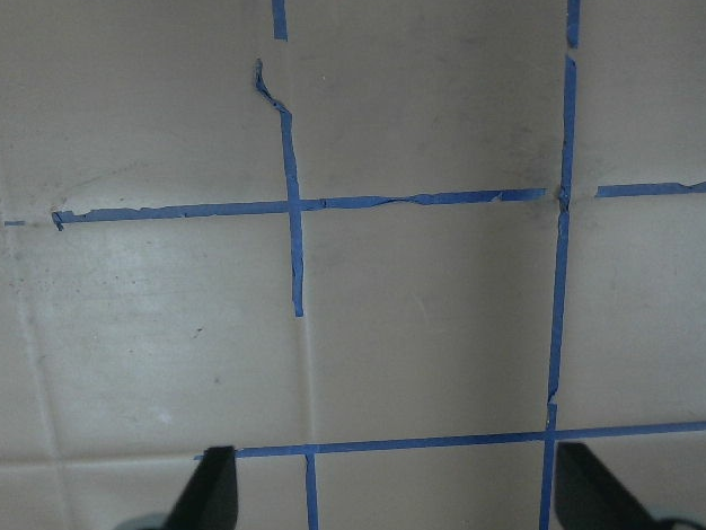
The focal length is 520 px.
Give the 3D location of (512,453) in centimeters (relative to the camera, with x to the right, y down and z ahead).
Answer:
(15.9, 18.8, 51.7)

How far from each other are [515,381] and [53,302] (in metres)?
0.431

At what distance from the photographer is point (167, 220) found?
451mm

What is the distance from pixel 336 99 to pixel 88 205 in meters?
0.229

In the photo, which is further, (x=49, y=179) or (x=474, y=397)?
(x=474, y=397)

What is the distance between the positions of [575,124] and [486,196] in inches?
3.74

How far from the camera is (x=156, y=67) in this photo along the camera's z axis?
1.377 feet

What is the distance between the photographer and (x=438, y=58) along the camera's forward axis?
0.424 metres

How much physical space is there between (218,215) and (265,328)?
0.110 meters

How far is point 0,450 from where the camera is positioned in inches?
19.71

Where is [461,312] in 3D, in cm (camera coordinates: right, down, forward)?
(10.0, 4.4, 47.9)

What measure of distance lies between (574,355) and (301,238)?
0.280m

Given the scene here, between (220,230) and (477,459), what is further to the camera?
(477,459)

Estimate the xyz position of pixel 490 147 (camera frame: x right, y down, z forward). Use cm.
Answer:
(11.7, -10.0, 44.2)

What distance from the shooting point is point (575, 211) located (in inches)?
18.04

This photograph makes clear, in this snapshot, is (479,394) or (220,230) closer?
(220,230)

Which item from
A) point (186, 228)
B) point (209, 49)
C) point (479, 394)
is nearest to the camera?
point (209, 49)

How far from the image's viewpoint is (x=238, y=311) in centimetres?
47.3

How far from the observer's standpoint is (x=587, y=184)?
45.2cm

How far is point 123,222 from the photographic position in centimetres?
45.0

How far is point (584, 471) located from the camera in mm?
127

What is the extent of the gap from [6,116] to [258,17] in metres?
0.222

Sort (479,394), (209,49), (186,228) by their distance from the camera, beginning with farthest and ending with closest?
(479,394)
(186,228)
(209,49)
